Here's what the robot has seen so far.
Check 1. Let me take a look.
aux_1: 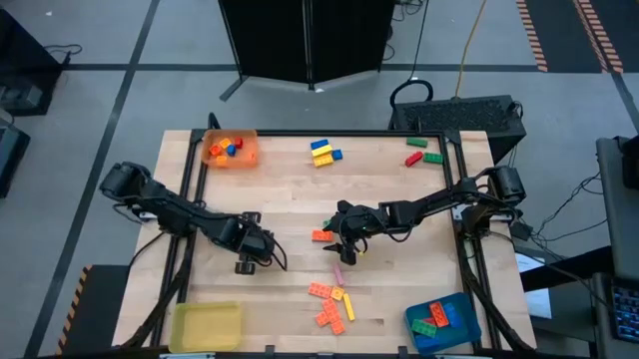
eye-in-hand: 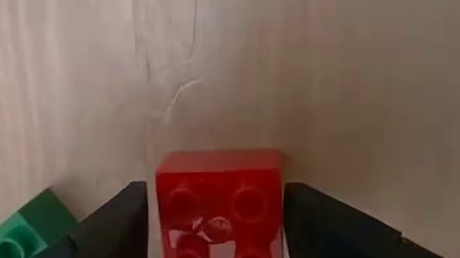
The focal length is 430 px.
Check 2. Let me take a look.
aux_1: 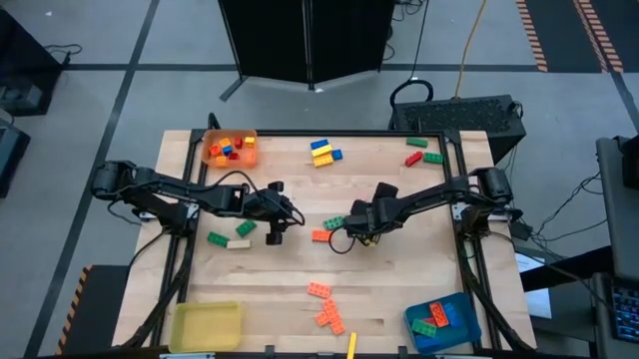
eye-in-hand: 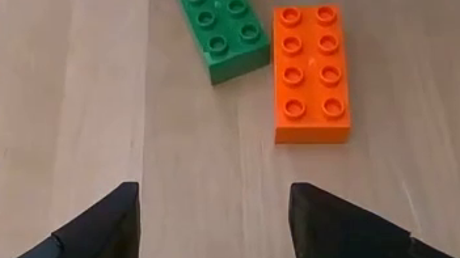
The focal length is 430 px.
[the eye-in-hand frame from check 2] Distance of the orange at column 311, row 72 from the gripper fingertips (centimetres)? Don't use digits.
Eleven centimetres

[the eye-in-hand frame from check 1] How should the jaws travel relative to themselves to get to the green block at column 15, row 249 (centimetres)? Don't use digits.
Six centimetres left, two centimetres down, one centimetre forward

